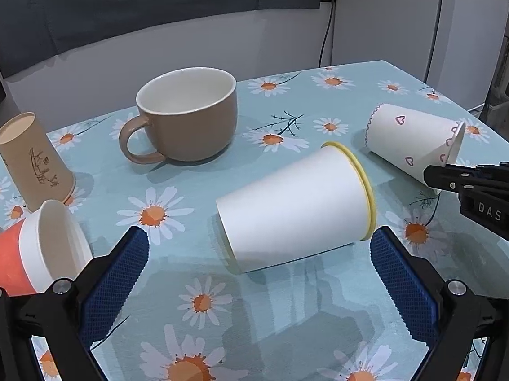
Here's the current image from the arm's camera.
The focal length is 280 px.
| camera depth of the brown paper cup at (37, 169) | 7.8 inches |
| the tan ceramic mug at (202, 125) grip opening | 3.7 inches |
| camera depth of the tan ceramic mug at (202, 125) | 9.3 inches |
